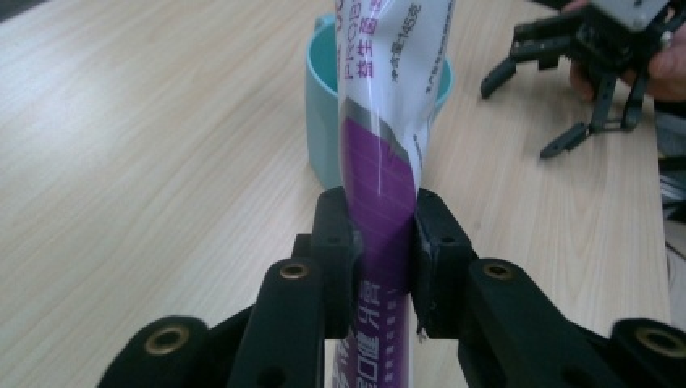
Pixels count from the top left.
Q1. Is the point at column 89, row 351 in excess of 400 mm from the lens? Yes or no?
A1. No.

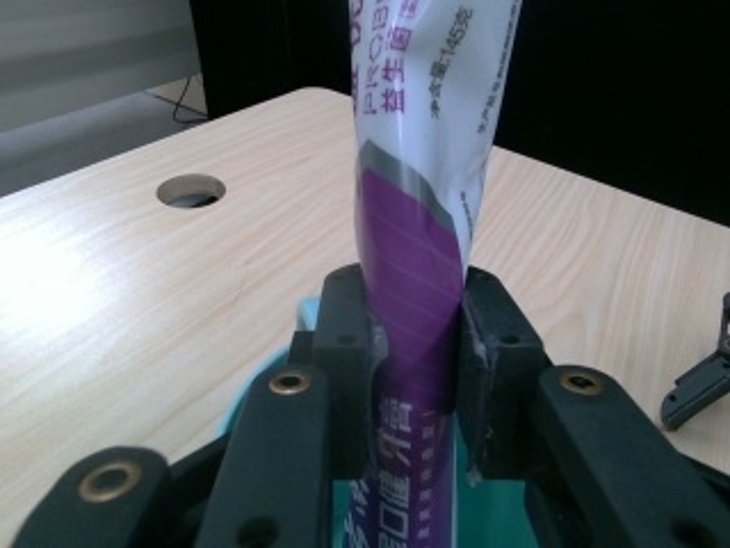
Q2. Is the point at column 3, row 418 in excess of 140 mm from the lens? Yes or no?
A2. Yes.

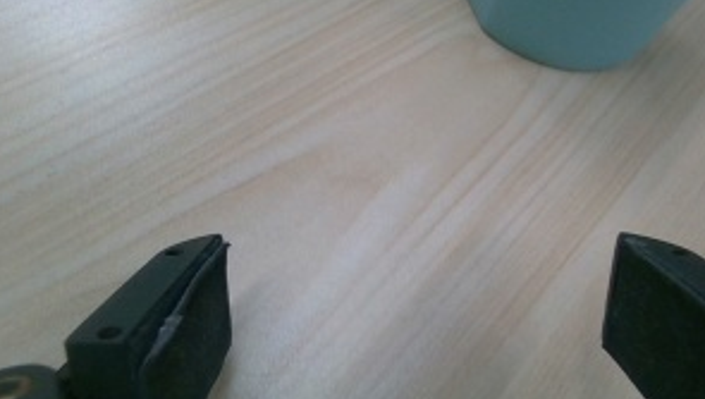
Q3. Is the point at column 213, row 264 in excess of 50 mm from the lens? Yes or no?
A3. Yes.

